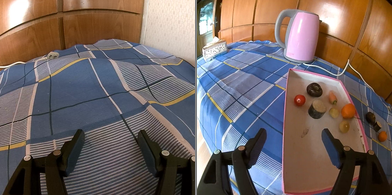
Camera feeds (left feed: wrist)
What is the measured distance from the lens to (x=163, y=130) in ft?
0.314

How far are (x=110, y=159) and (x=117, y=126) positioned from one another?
0.139ft

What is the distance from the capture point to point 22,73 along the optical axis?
239 mm

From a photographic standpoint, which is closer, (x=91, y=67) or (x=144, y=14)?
(x=91, y=67)

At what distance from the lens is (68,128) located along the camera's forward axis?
12.7cm

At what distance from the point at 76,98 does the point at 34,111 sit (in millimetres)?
74

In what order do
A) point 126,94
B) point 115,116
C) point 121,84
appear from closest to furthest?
point 115,116, point 126,94, point 121,84

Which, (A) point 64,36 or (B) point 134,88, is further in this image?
(A) point 64,36

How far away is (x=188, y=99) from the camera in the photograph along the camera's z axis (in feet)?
0.462

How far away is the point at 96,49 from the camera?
355 millimetres

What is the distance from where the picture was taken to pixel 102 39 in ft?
1.404

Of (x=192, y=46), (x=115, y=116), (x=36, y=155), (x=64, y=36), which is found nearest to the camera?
(x=36, y=155)

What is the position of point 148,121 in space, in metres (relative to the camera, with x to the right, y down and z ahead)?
(0.063, 0.029, 0.119)

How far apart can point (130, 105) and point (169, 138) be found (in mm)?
75

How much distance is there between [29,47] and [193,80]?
1.913 ft

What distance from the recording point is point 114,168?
8.6 centimetres

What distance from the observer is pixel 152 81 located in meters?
0.171

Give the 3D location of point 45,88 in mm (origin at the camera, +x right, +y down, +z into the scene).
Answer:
(-104, -19, 197)

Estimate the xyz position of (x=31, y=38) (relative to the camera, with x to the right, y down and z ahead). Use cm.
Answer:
(-26.8, -23.1, 32.1)

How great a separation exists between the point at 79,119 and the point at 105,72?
0.104 metres

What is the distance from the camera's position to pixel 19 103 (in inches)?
6.64

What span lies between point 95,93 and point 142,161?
0.401 ft

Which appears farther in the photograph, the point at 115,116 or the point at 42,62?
the point at 42,62
